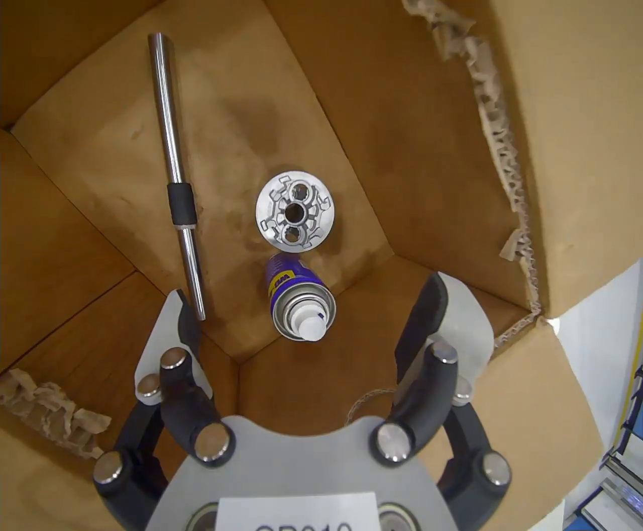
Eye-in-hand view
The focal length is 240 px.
Question: How far back from the lens is the spot at (x=150, y=319)?
Answer: Around 204 millimeters

Question: Report the depth value at the spot at (x=424, y=410).
Answer: Around 64 millimeters

Question: distance camera the spot at (x=273, y=117)
Answer: Around 205 millimeters

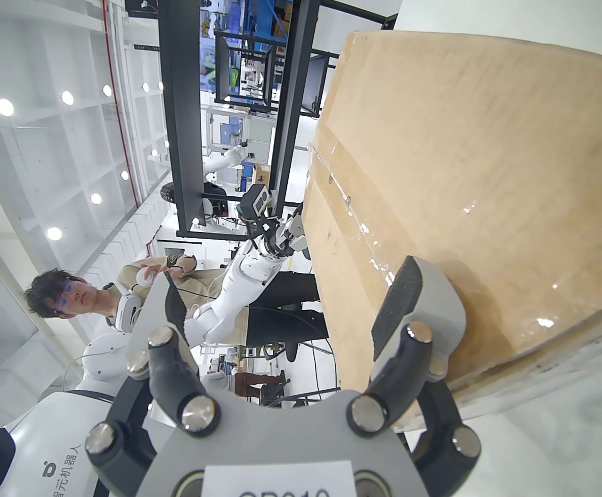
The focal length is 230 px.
Question: How far back from the lens is the spot at (x=531, y=209)?
Answer: Around 65 millimeters

Question: Report the depth value at the spot at (x=385, y=266).
Answer: Around 133 millimeters

Question: distance camera the spot at (x=539, y=310)
Answer: Around 60 millimeters

